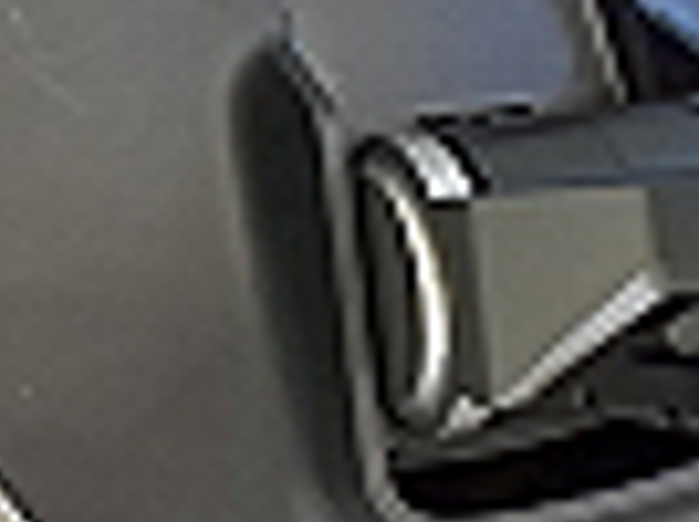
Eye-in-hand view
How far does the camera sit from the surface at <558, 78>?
About 50.6 centimeters.

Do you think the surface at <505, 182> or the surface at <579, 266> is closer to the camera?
Should be the surface at <579, 266>.

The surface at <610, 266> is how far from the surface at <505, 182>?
7.2 centimeters

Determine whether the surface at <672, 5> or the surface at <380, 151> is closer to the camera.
I'd say the surface at <380, 151>.

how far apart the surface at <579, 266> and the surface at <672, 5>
Roughly 26.0 centimeters in a straight line.

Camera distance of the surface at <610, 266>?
Close to 29.6 centimeters.

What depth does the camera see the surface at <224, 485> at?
Its depth is about 39.7 centimeters.

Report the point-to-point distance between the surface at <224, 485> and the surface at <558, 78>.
Best guess: 27.3 centimeters.

